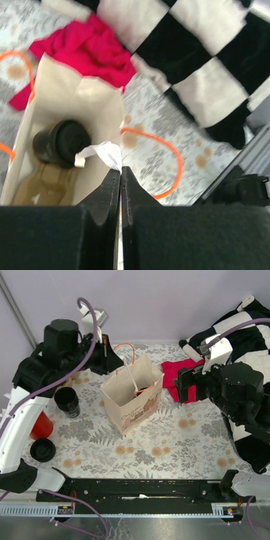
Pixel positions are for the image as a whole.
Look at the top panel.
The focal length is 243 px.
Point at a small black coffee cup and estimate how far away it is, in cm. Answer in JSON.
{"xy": [61, 141], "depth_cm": 42.5}
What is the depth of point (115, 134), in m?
0.343
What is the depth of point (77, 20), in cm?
59.9
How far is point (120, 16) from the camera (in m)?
0.591
